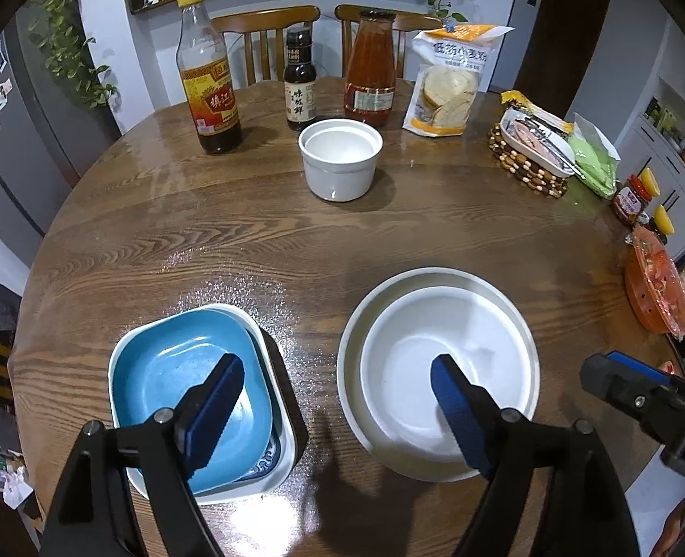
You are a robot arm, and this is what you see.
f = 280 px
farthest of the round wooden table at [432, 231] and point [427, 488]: The round wooden table at [432, 231]
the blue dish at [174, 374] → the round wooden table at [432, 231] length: 280 mm
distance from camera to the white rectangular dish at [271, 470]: 158 mm
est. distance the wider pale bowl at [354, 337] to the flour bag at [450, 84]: 365 mm
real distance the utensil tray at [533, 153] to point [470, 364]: 336 mm
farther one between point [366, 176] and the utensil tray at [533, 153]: The utensil tray at [533, 153]
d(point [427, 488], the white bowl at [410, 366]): 102 mm
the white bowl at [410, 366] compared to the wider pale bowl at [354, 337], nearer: The wider pale bowl
